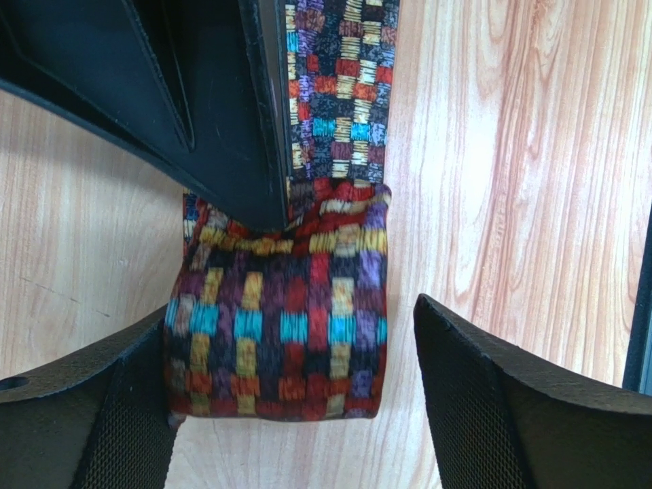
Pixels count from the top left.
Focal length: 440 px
[request] For this photo, is the short roll at x=277, y=331 or the spot at pixel x=352, y=210 closer to the camera?
[reply] short roll at x=277, y=331
[request] Looking at this photo, would you say the spot at pixel x=333, y=41 is nearer to the camera than the spot at pixel x=610, y=102? (Y/N)
[reply] Y
[request] Please report the distance between the lens and the spot at pixel x=485, y=51. [m]
[reply] 0.165
